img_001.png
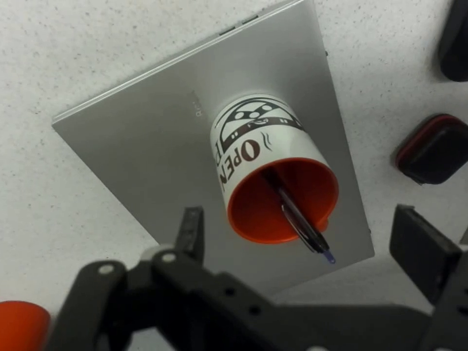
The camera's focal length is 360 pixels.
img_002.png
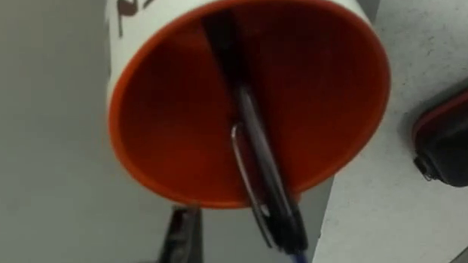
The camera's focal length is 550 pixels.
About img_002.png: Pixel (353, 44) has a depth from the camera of 6.4 inches.
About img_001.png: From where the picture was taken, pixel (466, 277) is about 3.9 inches away.
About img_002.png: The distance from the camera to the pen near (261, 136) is 7.2 inches.
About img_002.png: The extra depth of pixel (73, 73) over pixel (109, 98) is 4.3 inches.
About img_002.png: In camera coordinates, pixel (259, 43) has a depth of 8.1 inches.
